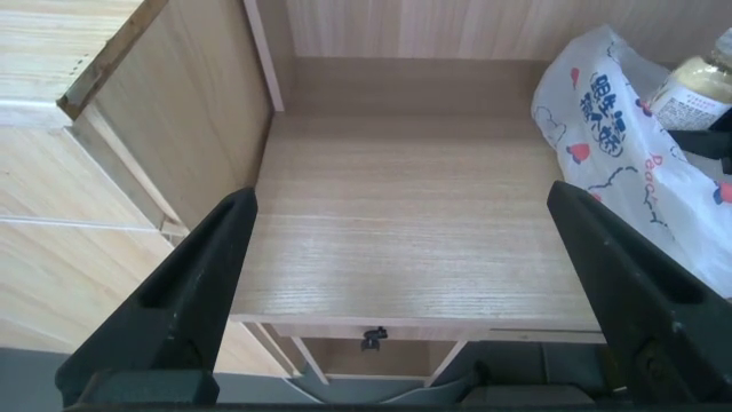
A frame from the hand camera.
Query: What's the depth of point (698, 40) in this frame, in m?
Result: 0.60 m.
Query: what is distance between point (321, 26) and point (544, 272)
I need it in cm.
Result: 48 cm.
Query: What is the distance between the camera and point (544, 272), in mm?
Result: 428 mm.
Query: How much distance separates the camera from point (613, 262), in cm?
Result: 9 cm.
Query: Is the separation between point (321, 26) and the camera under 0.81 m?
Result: Yep.
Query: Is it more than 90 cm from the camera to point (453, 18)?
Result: Nope.
